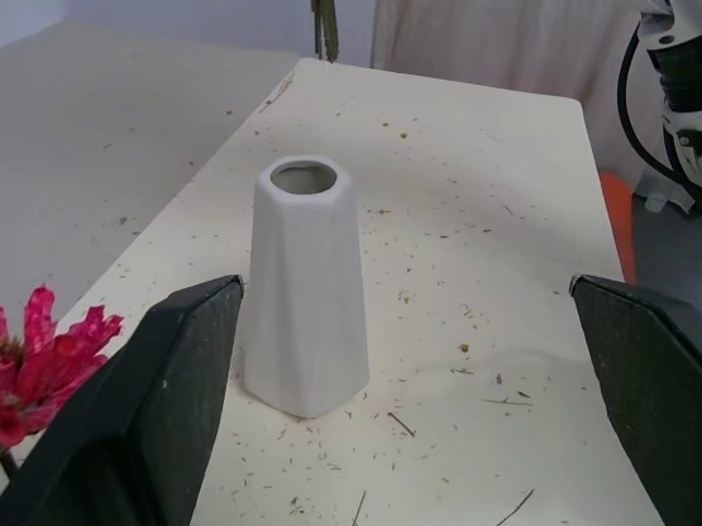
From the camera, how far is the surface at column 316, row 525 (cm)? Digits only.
24.5
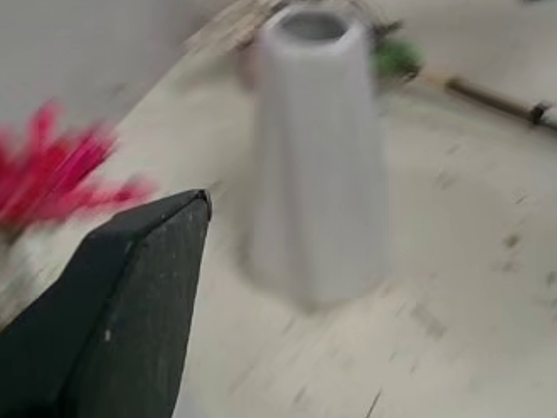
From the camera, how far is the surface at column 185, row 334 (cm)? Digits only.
9.6
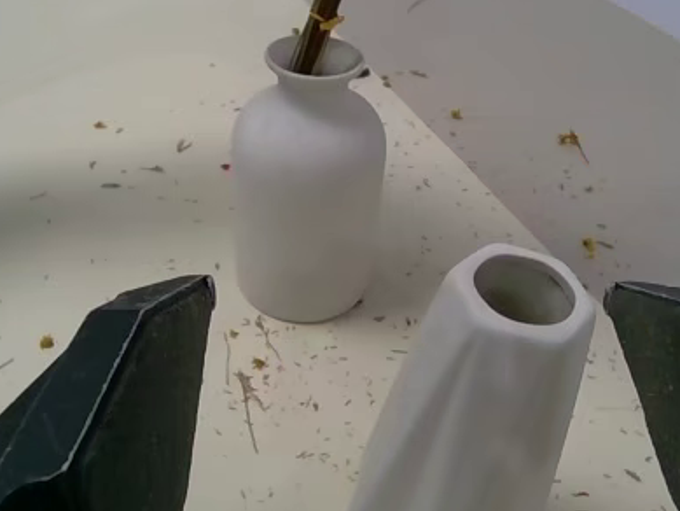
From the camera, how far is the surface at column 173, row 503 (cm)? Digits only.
8.3
